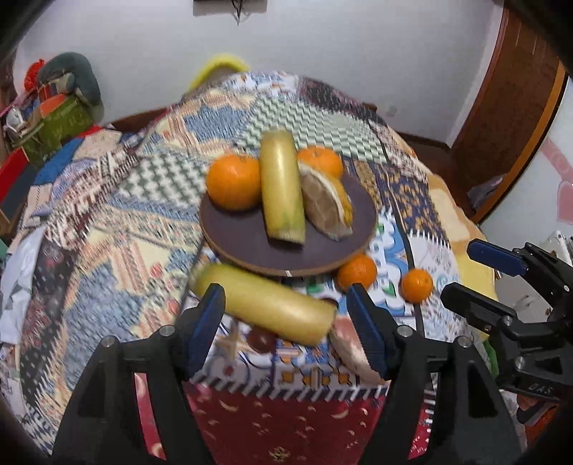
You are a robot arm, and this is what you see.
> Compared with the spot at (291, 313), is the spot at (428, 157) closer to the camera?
Nope
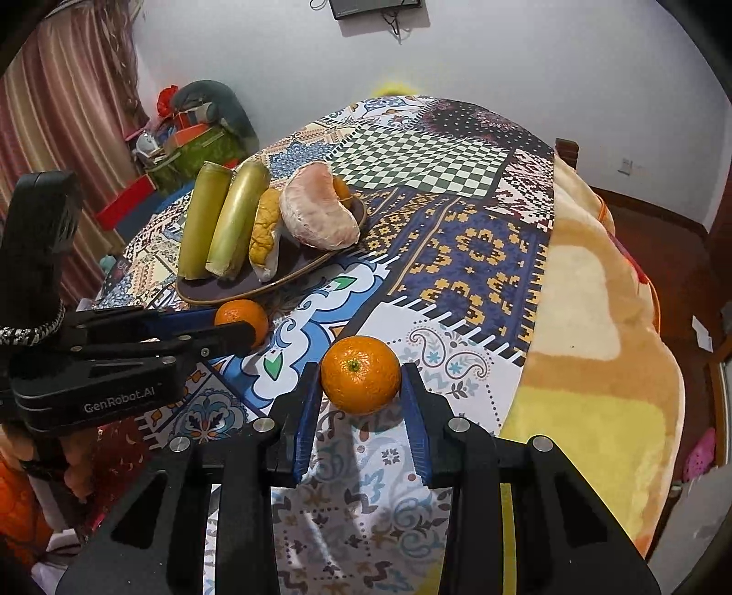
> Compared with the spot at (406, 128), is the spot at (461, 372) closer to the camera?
Yep
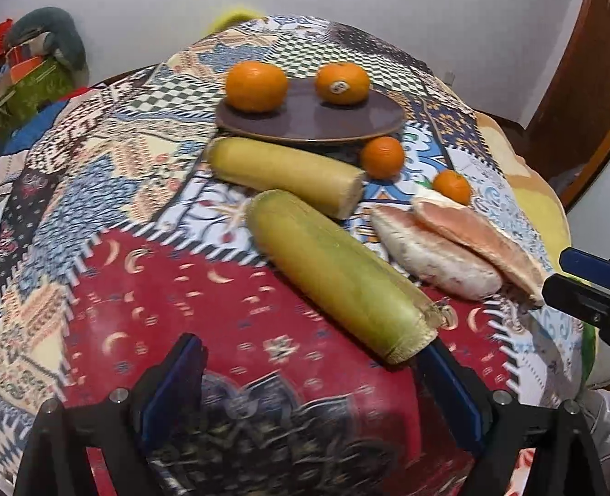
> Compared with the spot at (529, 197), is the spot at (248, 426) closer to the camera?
Yep
